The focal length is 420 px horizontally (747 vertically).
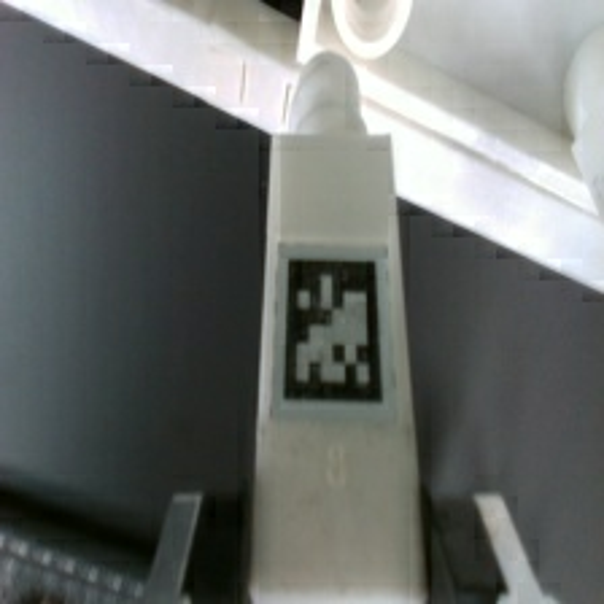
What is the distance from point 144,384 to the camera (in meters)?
0.321

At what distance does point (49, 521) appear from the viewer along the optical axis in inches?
16.06

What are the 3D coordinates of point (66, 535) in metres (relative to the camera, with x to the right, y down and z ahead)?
(-0.229, 0.127, 0.407)

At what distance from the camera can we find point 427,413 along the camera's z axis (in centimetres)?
30.3

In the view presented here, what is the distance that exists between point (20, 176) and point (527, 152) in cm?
28.4

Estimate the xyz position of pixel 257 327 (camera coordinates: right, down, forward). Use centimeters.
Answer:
(-3.3, 1.2, 28.8)

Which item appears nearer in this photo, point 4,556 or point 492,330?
point 492,330

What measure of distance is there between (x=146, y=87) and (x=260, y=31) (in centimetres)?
7.6

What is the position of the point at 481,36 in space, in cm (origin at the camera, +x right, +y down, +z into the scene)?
(8.2, -6.8, 19.9)

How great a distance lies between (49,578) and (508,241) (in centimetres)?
44.2

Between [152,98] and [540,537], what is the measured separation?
0.340m

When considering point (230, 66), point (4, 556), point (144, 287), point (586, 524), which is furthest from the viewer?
point (4, 556)

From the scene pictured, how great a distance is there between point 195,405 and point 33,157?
5.53 inches

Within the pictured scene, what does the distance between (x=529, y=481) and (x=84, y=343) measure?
0.333m

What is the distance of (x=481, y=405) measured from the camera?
11.61 inches

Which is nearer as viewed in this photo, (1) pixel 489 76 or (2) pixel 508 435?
(1) pixel 489 76

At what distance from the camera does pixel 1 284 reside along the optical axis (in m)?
0.298

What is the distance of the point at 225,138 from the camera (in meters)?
0.238

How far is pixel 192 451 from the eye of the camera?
346 mm

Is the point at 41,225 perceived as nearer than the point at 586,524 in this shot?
Yes

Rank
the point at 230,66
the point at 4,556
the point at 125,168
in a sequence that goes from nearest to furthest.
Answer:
1. the point at 230,66
2. the point at 125,168
3. the point at 4,556

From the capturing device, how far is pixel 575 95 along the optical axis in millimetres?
194

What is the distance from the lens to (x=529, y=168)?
0.194m
